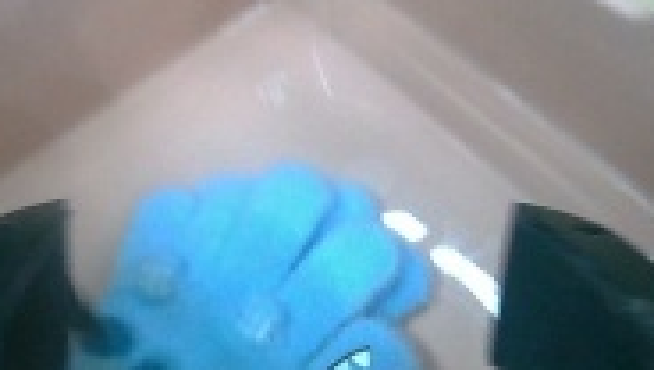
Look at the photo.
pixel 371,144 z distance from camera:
24.1 cm
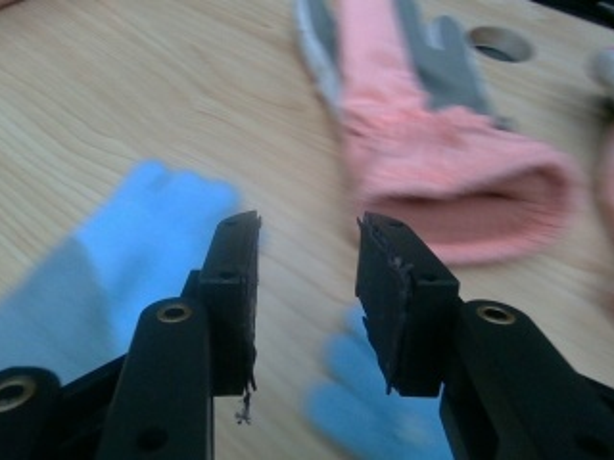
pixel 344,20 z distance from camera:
22.7 cm
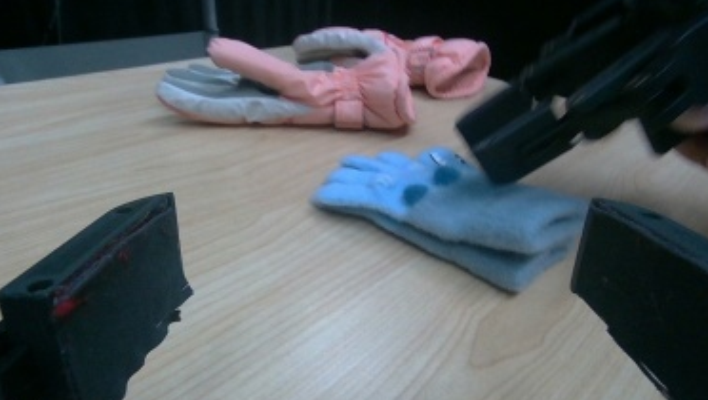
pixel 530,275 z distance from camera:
19.4 cm
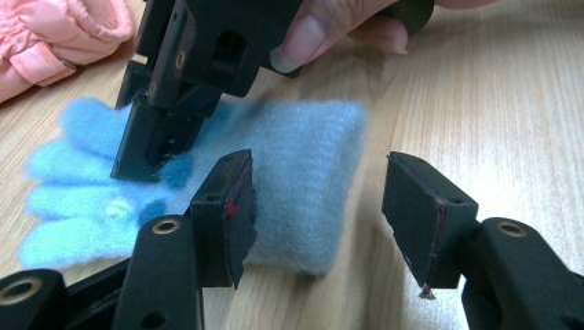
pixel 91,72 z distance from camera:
19.1 cm
